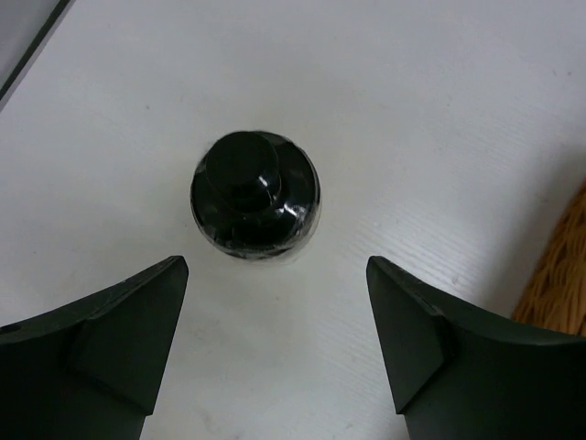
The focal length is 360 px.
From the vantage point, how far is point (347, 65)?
27.5cm

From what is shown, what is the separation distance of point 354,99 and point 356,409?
224mm

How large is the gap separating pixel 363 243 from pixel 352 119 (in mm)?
94

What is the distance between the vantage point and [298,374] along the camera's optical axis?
0.25 m

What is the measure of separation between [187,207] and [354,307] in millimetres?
142

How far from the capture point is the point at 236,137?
0.12 meters

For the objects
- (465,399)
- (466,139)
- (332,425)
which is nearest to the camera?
(465,399)

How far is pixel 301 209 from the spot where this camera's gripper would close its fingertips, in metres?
0.03

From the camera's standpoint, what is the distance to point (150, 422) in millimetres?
247

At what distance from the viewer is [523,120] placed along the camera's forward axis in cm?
26.6

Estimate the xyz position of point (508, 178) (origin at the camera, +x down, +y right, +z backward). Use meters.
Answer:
(-0.034, 0.164, -0.261)

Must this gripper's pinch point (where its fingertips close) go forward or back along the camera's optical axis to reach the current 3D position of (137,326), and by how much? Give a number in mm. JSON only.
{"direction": "back", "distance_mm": 47}

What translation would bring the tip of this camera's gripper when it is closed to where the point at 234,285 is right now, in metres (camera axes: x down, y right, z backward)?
(0.027, -0.032, -0.108)

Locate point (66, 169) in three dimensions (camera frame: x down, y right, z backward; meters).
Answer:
(-0.043, -0.169, -0.272)

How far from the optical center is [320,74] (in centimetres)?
27.5

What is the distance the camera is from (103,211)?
10.51 inches

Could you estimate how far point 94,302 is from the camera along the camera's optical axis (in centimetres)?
9.4

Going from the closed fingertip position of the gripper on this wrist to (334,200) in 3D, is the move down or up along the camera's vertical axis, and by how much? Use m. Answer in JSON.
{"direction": "up", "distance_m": 0.035}

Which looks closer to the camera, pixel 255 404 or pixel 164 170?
pixel 255 404

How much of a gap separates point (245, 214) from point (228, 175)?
2.5cm

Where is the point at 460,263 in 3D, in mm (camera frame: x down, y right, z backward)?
(28, 125, -255)

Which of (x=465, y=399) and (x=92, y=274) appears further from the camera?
(x=92, y=274)

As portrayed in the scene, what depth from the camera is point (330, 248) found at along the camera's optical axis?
0.26 meters

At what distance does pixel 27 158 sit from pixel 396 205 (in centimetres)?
28.4

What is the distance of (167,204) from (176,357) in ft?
0.36

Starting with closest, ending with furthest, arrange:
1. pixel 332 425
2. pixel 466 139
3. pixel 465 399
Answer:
pixel 465 399 → pixel 332 425 → pixel 466 139

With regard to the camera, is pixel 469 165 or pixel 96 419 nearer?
pixel 96 419
